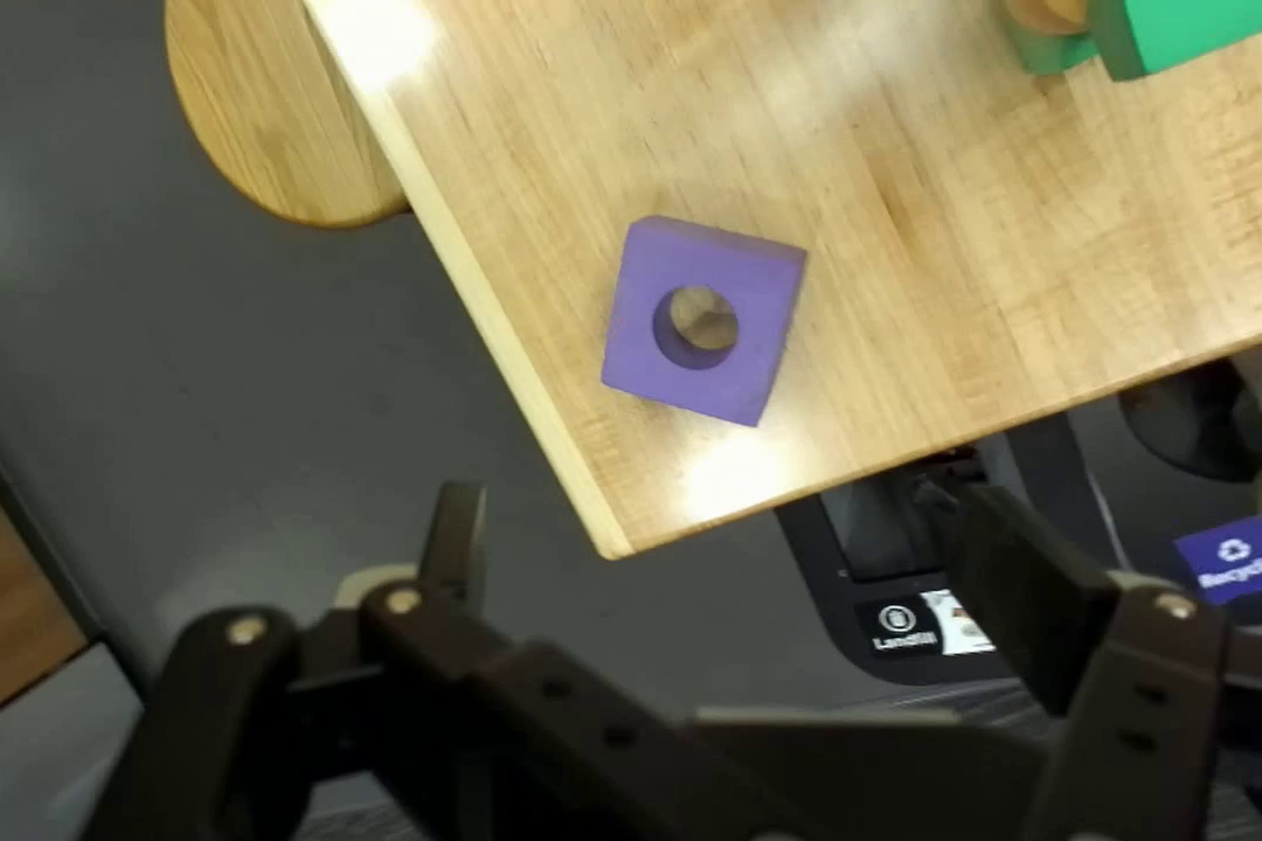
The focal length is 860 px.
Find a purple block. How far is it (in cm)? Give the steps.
Location: (767, 332)
Edges: (613, 297), (786, 341)
Apparent span = sqrt((786 - 613)^2 + (341 - 297)^2) = 179 px
Physical span ≈ 7.8 cm
Depth = focal length * physical span / apparent span = 860 * 7.8 / 179 = 37.5 cm
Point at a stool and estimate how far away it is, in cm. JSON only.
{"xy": [283, 105], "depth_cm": 84.0}
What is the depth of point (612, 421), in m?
0.454
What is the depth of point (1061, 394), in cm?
37.1
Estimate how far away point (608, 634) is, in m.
1.733
